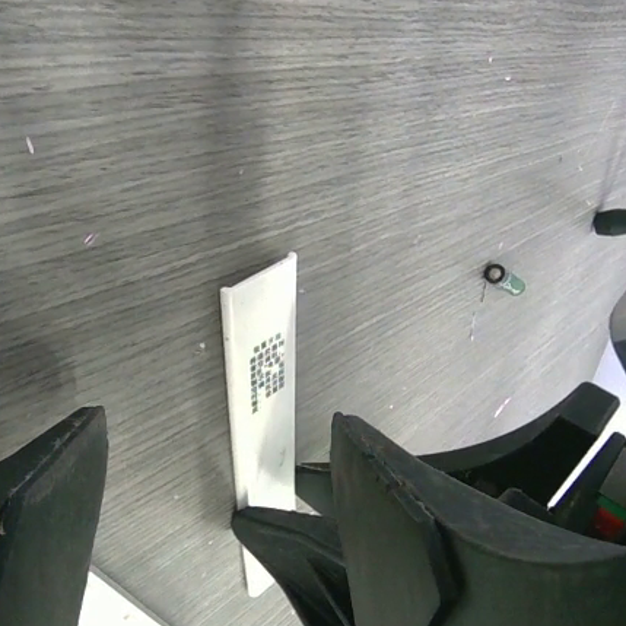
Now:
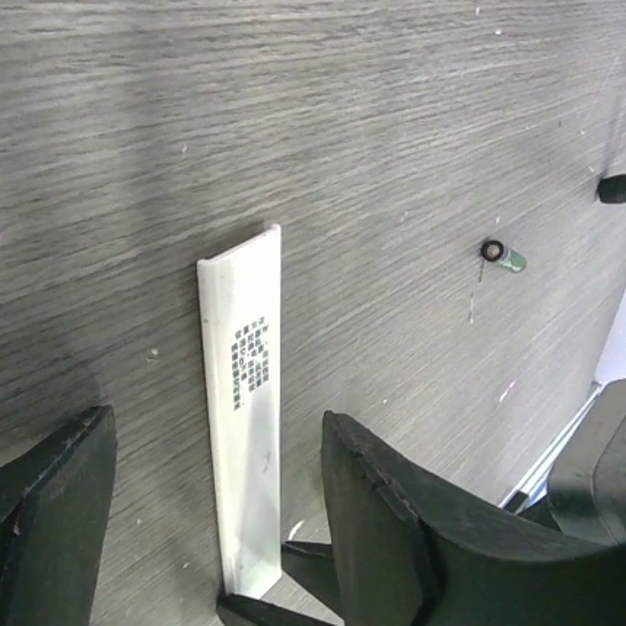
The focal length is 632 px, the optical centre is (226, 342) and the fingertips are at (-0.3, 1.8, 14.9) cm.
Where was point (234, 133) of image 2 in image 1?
[281, 160]
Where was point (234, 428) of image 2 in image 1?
[251, 429]
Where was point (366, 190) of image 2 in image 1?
[387, 213]
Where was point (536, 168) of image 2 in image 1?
[537, 200]
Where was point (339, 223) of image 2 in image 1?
[362, 242]
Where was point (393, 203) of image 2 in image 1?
[409, 226]
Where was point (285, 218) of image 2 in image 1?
[317, 234]
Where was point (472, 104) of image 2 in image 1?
[482, 140]
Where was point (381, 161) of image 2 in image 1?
[401, 188]
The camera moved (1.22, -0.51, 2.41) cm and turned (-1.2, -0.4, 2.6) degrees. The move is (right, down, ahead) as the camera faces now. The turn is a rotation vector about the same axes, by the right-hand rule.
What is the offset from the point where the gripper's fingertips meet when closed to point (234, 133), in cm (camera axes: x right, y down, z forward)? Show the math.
Same point in image 1: (281, 160)
Lens distortion: small
Corrected for the turn = (281, 160) rotated by (1.2, 0.4, -2.6) degrees = (277, 143)
Shift in x = 277 - 234 = 43 px
Pixels from centre = 277 - 226 = 51 px
Depth = (focal length * move right - pixels from centre * move ahead) / shift = (632 * 1.22 - 51 * 2.41) / 43 = (771.04 - 122.91) / 43 = 648.13 / 43 = 15.1 cm
Right of the camera = (x - centre x) * depth / focal length = (234 - 226) * 15.1 / 632 = 0.2 cm
Down from the camera = (y - centre y) * depth / focal length = (133 - 342) * 15.1 / 632 = -5.0 cm
Offset = (right, down, depth) - fingertips = (0.2, -5.0, 15.1) - (-0.3, 1.8, 14.9) = (0.5, -6.8, 0.2) cm
Would the fingertips close on that exact spot? no
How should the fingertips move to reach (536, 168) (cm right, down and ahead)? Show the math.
Same point in image 1: (537, 200)
Lens distortion: small
Corrected for the turn = (537, 200) rotated by (1.2, 0.4, -2.6) degrees = (537, 171)
Shift in y = 171 - 168 = 3 px, too small to triangulate
Depth ~ 30.8 cm
Right of the camera ~ 15.2 cm
Down from the camera ~ -8.6 cm
Offset = (right, down, depth) - fingertips = (15.2, -8.6, 30.8) - (-0.3, 1.8, 14.9) = (15.5, -10.4, 15.9) cm
Would the fingertips close on that exact spot? no
